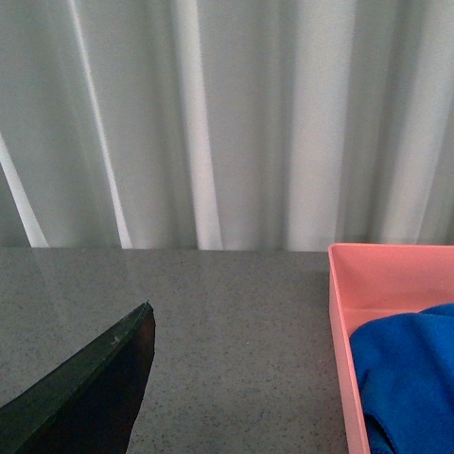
Operator: How far left or right of the fingertips is the pink bin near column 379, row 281?
Robot: 133 mm to the right
Operator: In its own camera frame, must the tool tip rise or drop to point straight at the blue fuzzy towel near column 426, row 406?
Robot: Down
Operator: How far left or right should I steer the arm to line up with the blue fuzzy towel?
Robot: 132 mm to the right
